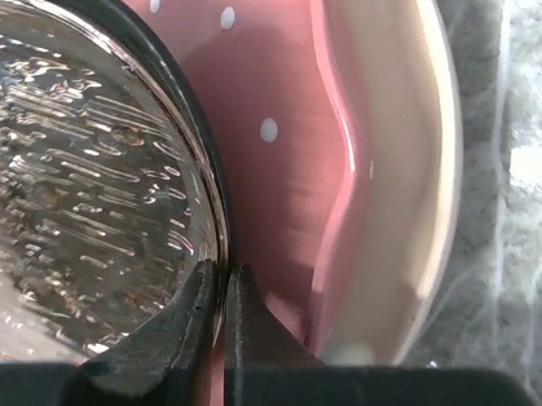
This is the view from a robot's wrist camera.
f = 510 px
**Question:** What's the straight distance from pixel <189, 376> over to pixel <241, 128>? I need it in inches. A rough figure will do.
**Answer:** 4

**Question:** What's the straight distance from pixel <454, 25> over to pixel <322, 193>? I need it in inches. A rough figure will do.
**Answer:** 2

**Question:** What's the straight distance from pixel <88, 171> over to pixel <540, 135>? I need it in inches. A rough figure will do.
**Answer:** 5

**Question:** Distance from camera to pixel <88, 171>: does it exceed 10 in? Reply YES or NO.
**Answer:** NO

**Question:** From the camera, how far is pixel <540, 135>? I need it in inches. A rough figure will do.
**Answer:** 5

